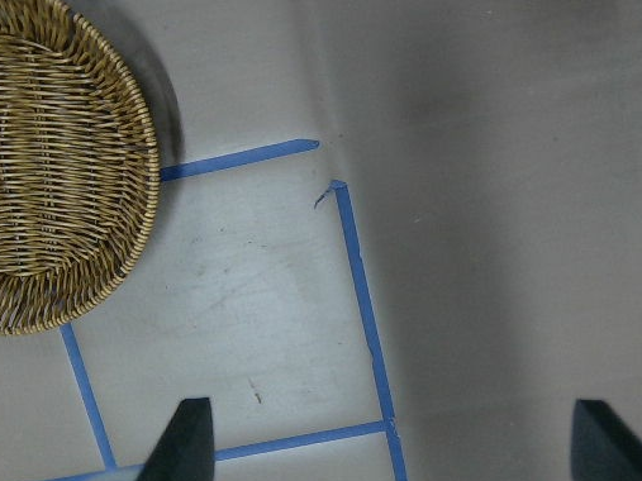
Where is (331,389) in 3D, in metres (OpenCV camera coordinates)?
(0.008, 0.121, 0.487)

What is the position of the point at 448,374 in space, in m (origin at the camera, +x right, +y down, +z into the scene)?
(0.103, 0.108, 0.478)

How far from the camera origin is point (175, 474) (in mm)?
112

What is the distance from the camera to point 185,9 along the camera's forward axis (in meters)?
0.412

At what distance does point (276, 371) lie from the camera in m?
0.485

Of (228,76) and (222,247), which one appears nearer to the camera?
(228,76)

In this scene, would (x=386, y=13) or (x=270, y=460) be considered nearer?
(x=386, y=13)

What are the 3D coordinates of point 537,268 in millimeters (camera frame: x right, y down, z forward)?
(167, 22, 452)

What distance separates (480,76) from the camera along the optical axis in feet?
1.361

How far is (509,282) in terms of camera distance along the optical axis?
0.455 metres

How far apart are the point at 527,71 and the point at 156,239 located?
0.990 ft

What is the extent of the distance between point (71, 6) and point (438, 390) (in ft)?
1.312

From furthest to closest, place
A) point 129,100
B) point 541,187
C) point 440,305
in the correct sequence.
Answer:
point 440,305 → point 541,187 → point 129,100

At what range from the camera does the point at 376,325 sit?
0.470m

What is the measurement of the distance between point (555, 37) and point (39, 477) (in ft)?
1.792

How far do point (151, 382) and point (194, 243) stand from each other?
0.414 ft

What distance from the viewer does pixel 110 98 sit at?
420 mm

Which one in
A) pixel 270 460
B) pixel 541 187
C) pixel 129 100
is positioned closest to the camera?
pixel 129 100

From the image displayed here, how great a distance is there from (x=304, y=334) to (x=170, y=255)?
0.122 meters

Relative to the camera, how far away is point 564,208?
1.437 ft

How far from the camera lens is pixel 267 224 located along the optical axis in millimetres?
452

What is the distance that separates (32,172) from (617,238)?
0.442 metres

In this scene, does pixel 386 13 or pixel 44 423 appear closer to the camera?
pixel 386 13
